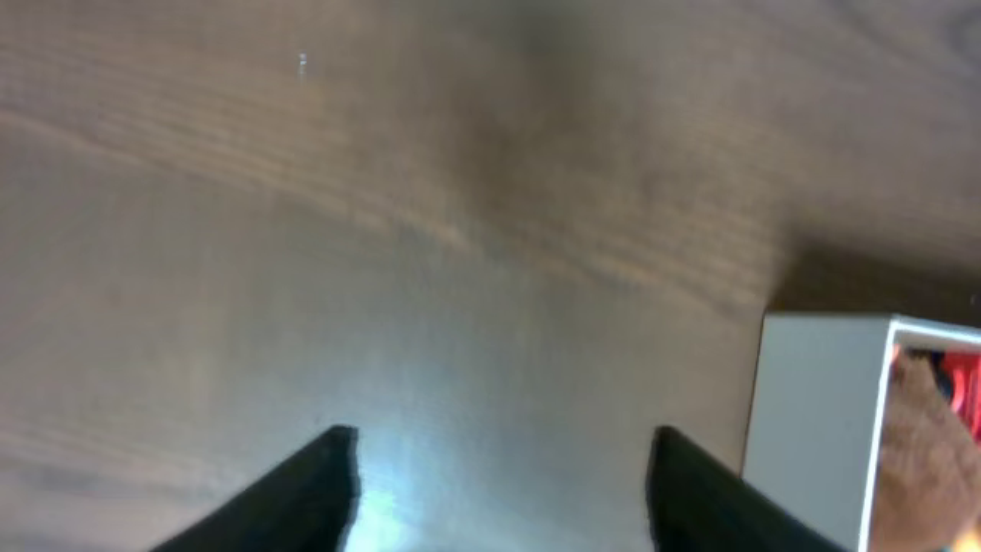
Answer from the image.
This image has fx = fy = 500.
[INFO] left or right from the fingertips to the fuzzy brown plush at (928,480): right
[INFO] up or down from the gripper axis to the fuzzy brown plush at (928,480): down
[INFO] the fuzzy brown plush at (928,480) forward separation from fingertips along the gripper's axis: 11 centimeters
